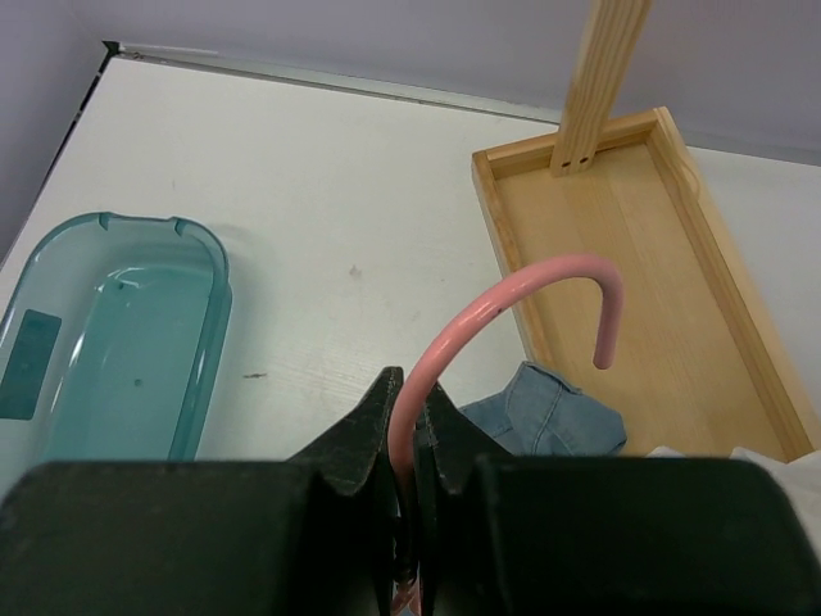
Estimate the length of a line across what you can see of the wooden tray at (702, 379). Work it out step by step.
True span ~ 24.3 cm
Edge pixels: (530, 356), (737, 257)
Span in the image = sqrt((737 - 530)**2 + (356 - 257)**2) = 229 px
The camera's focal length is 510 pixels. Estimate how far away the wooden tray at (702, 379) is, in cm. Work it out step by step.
Distance = focal length * true span / span in the image = 510 * 24.3 / 229 = 54.1 cm
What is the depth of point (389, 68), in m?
0.704
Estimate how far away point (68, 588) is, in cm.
2.9
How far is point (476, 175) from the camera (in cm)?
59.6
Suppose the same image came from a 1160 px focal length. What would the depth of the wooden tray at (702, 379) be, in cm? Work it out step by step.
Distance = focal length * true span / span in the image = 1160 * 24.3 / 229 = 123.1 cm
